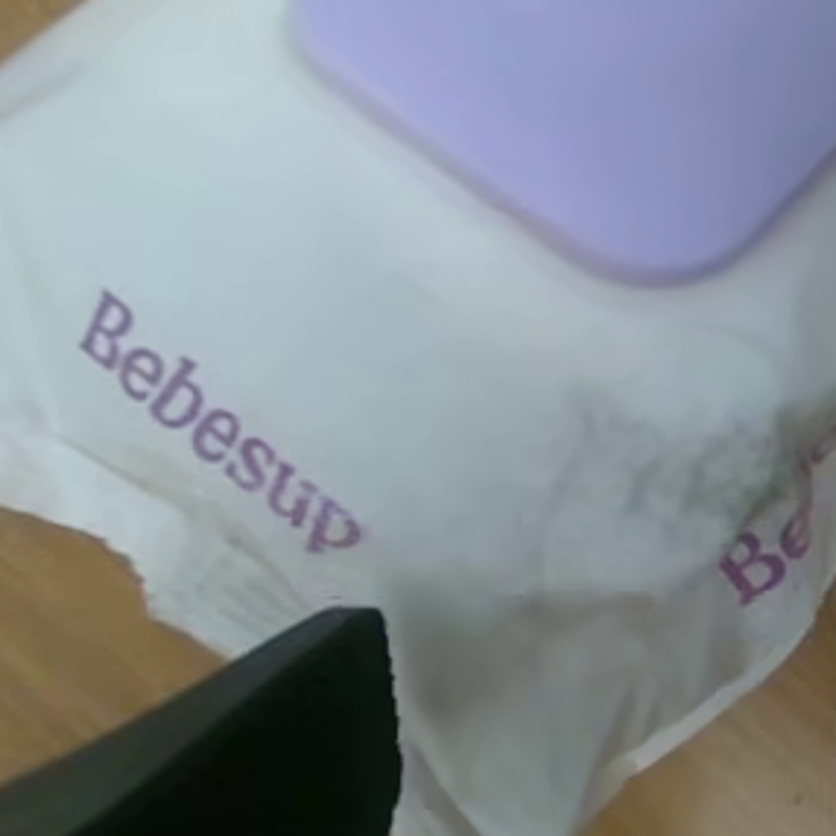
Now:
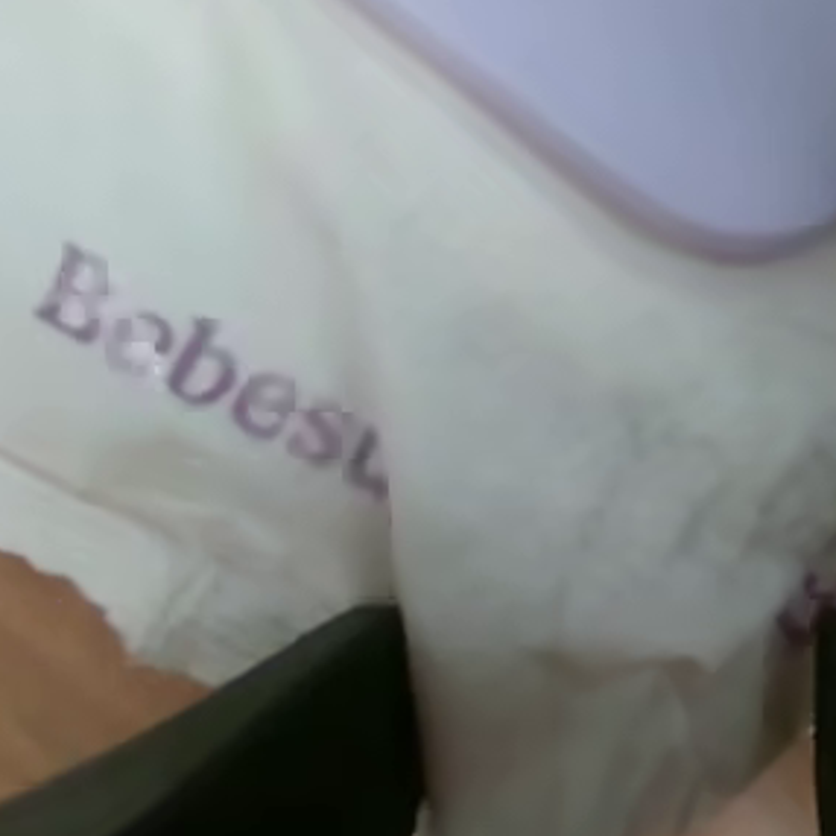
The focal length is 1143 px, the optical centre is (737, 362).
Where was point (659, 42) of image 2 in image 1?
[600, 139]
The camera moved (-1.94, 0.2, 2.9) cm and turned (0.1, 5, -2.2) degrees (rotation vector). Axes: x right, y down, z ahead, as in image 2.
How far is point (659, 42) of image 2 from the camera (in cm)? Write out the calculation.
Match in image 1: (600, 139)
Lens distortion: small
With the camera's turn undone = (600, 139) rotated by (-0.1, -5, 2.2) degrees = (506, 131)
Parallax in x = 506 − 659 = -153 px
Pixels from centre = 506 − 737 = -231 px
Depth = (focal length × move right − pixels from centre × move ahead) / parallax = (1143 × (-1.94) − (-231) × 2.9) / (-153) = (-2217.42 − (-669.9)) / (-153) = -1547.52 / (-153) = 10.1 cm
